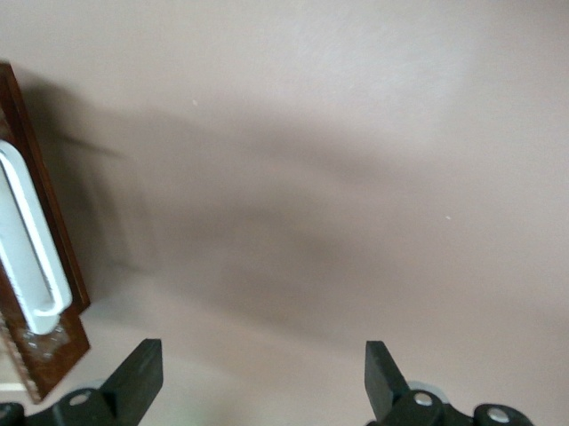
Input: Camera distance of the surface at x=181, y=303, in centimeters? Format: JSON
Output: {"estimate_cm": 52}
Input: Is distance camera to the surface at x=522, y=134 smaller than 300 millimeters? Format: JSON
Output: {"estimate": false}
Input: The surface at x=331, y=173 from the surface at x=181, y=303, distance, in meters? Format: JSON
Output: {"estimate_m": 0.30}
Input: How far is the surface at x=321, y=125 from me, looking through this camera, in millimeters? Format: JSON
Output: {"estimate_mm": 401}
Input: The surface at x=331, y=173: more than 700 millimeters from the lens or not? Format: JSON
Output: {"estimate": false}
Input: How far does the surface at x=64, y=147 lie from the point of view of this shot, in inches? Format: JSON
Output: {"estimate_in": 18}
